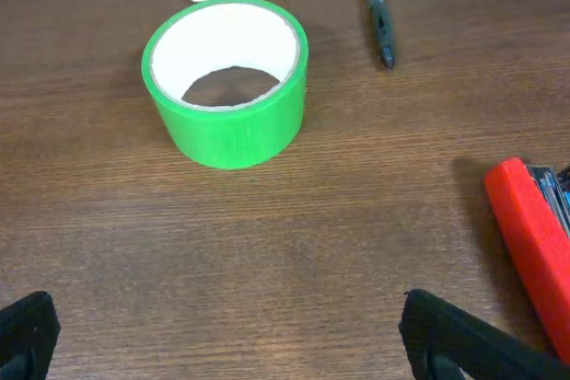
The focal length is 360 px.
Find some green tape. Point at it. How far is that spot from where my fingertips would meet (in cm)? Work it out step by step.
Where the fingertips would meet: pixel (230, 309), depth ≈ 9.5 cm
Green tape: pixel (227, 33), depth ≈ 22.3 cm
Ahead = object depth − fingertip depth = 22.3 − 9.5 = 12.8 cm
Right of the fingertips ≈ -0.4 cm
Down from the fingertips ≈ -12.8 cm
Distance = √(ahead² + right² + down²) = √(12.8² + (-0.4)² + (-12.8)²) = 18.1 cm
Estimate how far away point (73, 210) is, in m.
0.21
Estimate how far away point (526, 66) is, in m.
0.22
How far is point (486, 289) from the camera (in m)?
0.17
